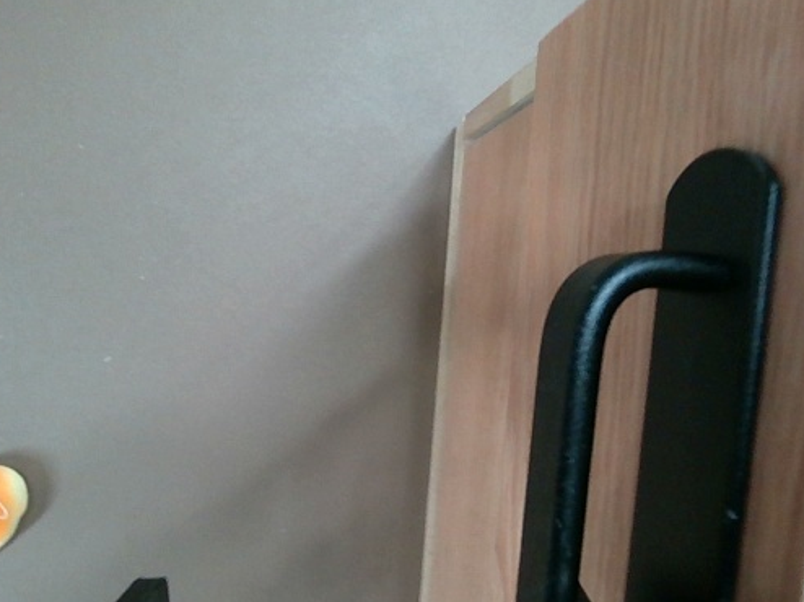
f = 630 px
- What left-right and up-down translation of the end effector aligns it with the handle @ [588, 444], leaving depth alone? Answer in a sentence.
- You point straight at the handle @ [588, 444] after moving 47 mm to the right and 43 mm up.
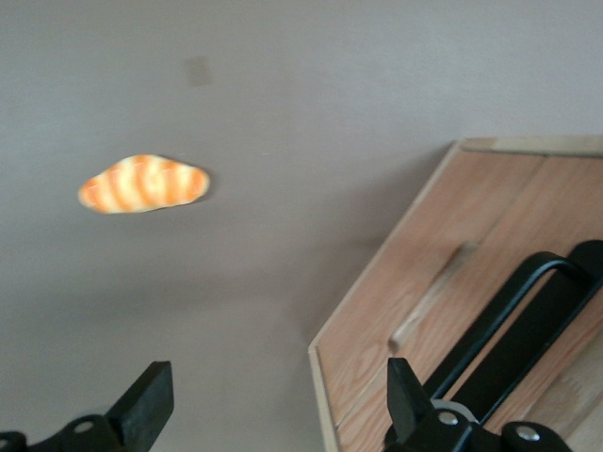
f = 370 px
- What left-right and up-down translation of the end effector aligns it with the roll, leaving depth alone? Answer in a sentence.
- You point straight at the roll after moving 160 mm to the left and 64 mm up.
